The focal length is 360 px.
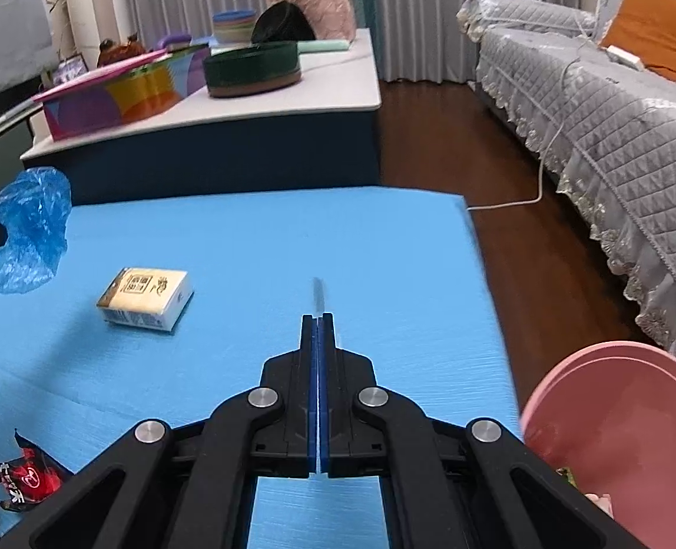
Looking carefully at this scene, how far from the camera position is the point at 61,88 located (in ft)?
1.19

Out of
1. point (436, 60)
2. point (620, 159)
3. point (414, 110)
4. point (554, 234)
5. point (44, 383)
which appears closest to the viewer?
point (44, 383)

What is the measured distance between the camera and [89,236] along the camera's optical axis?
15.22 inches

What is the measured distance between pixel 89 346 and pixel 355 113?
354mm

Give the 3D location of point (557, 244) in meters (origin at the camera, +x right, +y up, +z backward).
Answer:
(0.561, 0.063, -0.797)

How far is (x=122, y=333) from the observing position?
0.27 meters

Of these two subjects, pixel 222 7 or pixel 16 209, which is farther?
pixel 222 7

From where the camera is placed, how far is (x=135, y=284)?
27.6 centimetres

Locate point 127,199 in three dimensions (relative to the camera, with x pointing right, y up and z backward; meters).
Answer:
(-0.308, 0.105, -0.458)

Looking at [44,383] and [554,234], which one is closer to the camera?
[44,383]

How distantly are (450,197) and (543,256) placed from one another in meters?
0.53

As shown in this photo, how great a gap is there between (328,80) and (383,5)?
1730 millimetres

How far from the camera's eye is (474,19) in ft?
4.11

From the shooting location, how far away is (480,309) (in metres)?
0.27

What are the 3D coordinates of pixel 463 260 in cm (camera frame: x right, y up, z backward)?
(11.4, 1.1, -31.4)

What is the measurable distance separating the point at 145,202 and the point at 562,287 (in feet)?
2.67

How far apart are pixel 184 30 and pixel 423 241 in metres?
2.32

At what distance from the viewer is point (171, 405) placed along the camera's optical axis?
0.22 metres

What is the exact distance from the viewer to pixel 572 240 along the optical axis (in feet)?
2.63

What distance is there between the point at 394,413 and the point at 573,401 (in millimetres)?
318

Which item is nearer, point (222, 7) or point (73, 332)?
point (73, 332)

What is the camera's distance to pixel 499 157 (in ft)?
3.83

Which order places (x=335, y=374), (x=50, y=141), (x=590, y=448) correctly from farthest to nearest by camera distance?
(x=50, y=141) → (x=590, y=448) → (x=335, y=374)
